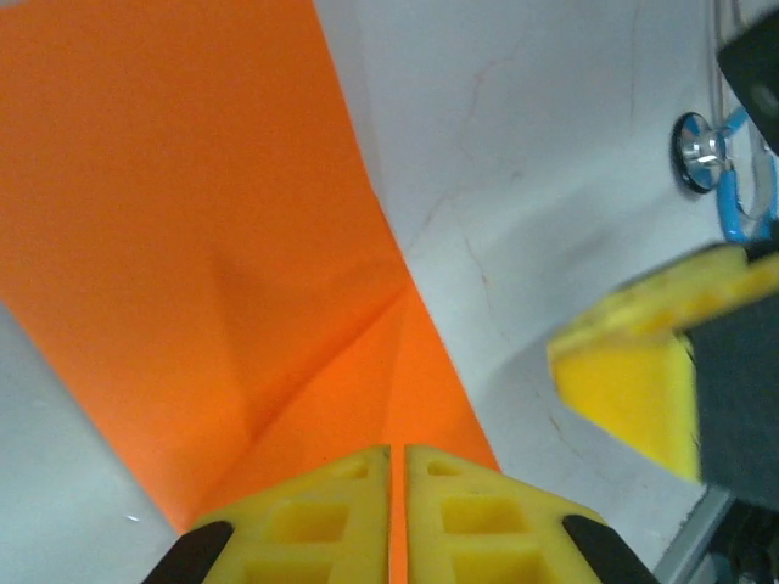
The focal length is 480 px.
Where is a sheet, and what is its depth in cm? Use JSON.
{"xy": [219, 243], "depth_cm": 12.9}
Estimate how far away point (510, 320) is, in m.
0.192
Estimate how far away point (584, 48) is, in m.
0.216
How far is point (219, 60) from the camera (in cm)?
12.8
